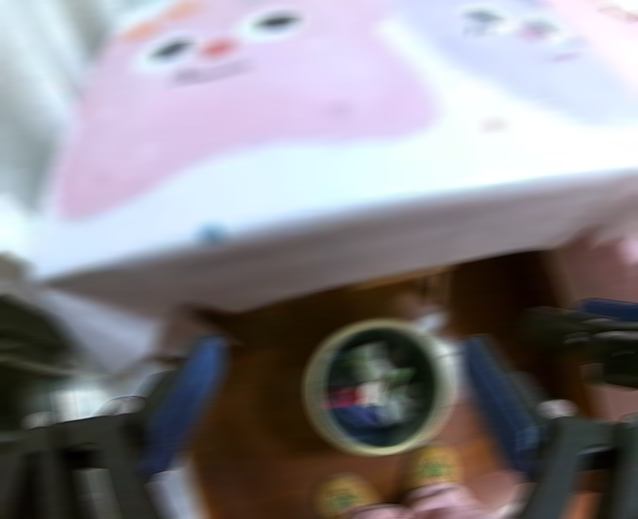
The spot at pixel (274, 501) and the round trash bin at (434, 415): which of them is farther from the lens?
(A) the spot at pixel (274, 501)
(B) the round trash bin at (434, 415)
A
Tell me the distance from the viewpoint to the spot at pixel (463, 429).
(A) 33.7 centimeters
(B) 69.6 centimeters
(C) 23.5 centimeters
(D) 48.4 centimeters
B
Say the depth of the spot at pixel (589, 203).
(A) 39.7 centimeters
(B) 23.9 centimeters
B
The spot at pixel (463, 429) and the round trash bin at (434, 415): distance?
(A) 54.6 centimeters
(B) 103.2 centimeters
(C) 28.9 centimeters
C
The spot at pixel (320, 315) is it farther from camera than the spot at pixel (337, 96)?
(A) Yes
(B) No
A
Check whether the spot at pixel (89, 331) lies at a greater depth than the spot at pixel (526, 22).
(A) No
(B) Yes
A
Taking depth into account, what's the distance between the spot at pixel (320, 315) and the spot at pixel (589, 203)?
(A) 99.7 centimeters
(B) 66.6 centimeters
B
